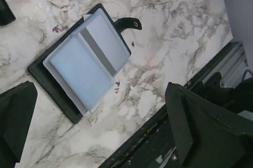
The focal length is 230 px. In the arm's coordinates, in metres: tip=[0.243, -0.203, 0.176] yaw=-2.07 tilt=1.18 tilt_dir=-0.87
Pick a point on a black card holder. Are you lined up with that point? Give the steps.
Black card holder: at (86, 62)
Spot straight below the gripper: (12, 93)
Error right in the image: about 0.093 m
Error up in the image: about 0.042 m
Image right, in the arm's axes = (cos(yaw), sin(yaw)) = (cos(-2.07), sin(-2.07)) = (-0.479, -0.878)
Image up, in the arm's axes = (-sin(yaw), cos(yaw)) = (0.878, -0.479)
Move = error right * image right + error up * image up = 0.093 * (-0.479, -0.878) + 0.042 * (0.878, -0.479) = (-0.008, -0.102) m
New position = tip + move = (0.243, -0.203) + (-0.008, -0.102) = (0.235, -0.305) m
Distance to move = sqrt((-0.008)^2 + (-0.102)^2) = 0.102 m
Lined up (within 0.02 m)? 0.102 >= 0.02, so no
